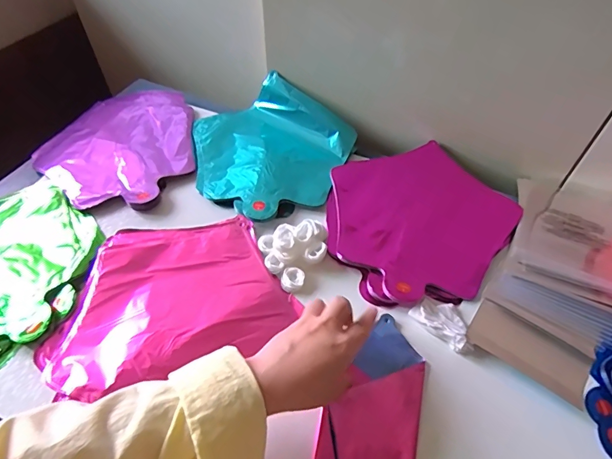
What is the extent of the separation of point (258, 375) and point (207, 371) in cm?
3.8

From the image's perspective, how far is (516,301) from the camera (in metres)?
0.450

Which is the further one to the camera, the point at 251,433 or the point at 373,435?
the point at 373,435

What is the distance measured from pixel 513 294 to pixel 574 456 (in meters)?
0.157

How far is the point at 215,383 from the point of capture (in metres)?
0.291

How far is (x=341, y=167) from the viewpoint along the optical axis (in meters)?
0.588

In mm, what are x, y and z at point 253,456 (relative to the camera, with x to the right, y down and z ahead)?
(-38, 165, 297)

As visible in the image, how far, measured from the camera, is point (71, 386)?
376mm

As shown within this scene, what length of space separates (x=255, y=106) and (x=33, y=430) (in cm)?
53.4

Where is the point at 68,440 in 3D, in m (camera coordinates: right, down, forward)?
(-0.150, 0.133, 0.255)

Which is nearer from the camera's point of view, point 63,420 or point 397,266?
point 63,420

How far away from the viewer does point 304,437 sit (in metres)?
0.392

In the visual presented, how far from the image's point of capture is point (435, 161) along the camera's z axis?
1.921ft

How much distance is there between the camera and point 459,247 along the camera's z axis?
0.493 m

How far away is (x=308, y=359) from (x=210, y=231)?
23.6 centimetres

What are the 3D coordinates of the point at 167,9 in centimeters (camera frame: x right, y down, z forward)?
(-39.1, -62.1, 114.9)

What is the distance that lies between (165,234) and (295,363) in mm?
262

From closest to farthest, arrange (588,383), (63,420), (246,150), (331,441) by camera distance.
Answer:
(63,420), (331,441), (588,383), (246,150)

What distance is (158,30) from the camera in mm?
1144

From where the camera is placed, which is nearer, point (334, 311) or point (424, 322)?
point (334, 311)

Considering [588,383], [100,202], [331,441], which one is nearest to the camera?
[331,441]

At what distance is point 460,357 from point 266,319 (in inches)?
7.90

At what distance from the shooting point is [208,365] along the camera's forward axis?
0.306 m
